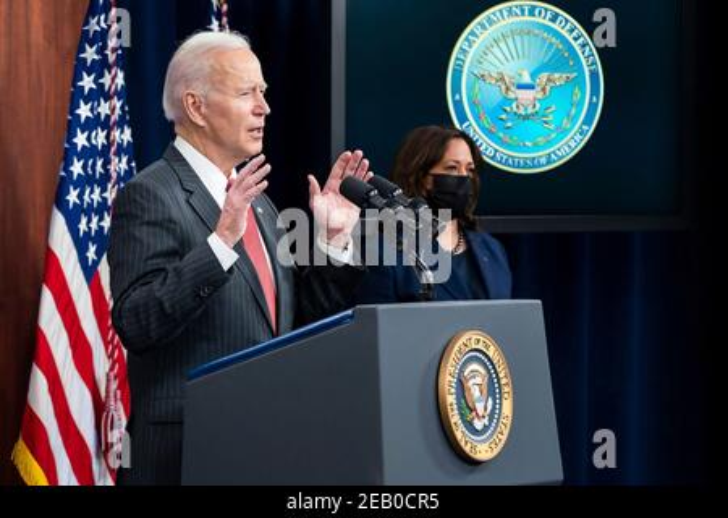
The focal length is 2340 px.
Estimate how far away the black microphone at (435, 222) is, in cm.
397.8
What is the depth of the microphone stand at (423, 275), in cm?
393.4
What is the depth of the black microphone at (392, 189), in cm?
401.9
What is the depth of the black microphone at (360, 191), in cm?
403.3
